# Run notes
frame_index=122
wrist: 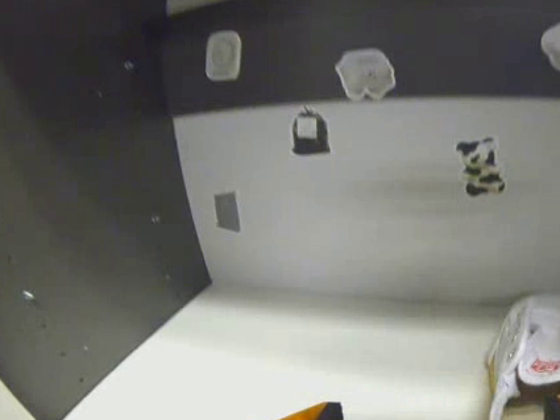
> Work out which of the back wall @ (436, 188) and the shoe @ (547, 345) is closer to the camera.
The shoe
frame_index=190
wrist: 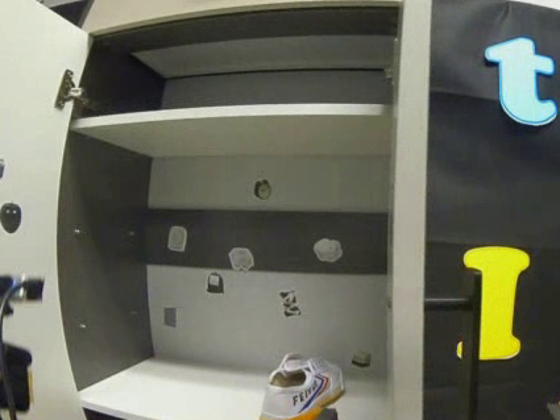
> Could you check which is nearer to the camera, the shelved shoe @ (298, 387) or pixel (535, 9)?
The shelved shoe @ (298, 387)
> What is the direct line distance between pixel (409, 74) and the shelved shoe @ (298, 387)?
47.6 cm
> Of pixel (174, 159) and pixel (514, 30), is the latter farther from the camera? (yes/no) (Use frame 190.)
Yes
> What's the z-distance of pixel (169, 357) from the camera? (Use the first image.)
35.6 cm
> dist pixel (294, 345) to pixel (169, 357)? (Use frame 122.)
11.7 cm
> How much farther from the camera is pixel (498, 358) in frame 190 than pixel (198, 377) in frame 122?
61.2 cm
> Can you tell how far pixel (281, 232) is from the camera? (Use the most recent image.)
77.5 cm
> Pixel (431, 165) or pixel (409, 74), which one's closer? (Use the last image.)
Pixel (409, 74)
